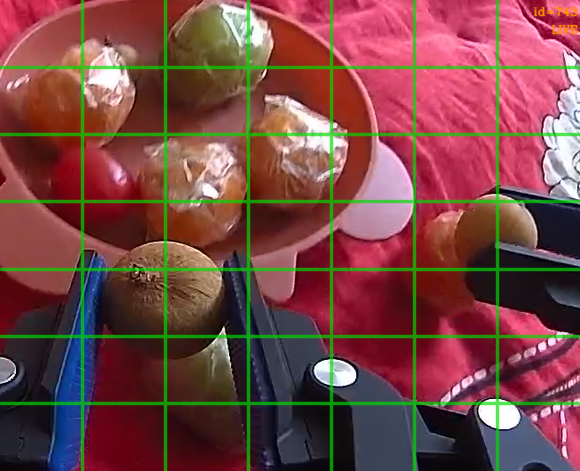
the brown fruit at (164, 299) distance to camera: 107 millimetres
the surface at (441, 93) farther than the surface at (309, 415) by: 188 millimetres
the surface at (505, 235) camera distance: 148 millimetres
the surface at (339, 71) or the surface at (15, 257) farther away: the surface at (339, 71)
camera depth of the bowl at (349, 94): 236 millimetres
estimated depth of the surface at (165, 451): 163 millimetres
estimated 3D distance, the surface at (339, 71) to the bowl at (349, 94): 13 millimetres
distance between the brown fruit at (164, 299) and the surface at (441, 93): 211 millimetres
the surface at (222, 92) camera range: 215 millimetres
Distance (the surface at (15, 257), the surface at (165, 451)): 78 millimetres
